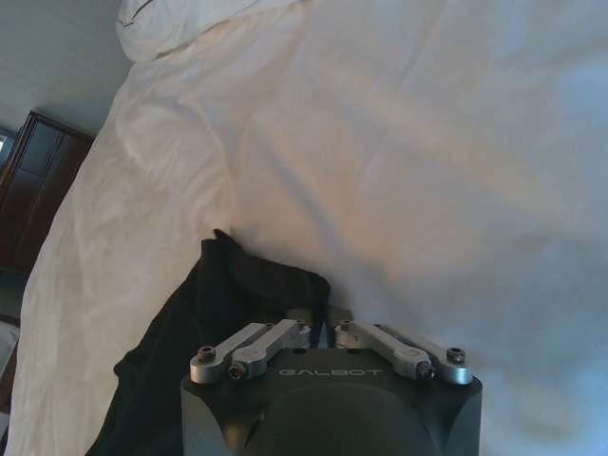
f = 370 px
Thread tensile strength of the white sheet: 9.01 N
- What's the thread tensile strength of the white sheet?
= 9.01 N
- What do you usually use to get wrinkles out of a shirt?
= an iron
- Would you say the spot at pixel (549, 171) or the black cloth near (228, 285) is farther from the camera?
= black cloth near (228, 285)
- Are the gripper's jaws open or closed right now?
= closed, or nearly so
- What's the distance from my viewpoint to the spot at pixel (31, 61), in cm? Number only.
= 265
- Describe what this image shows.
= A Galbot gripper is at a piece of black fabric lying on a white-covered bed, with dark wooden furniture off to the left.
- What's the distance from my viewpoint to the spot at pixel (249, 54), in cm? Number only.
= 49
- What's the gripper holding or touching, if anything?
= a black cloth
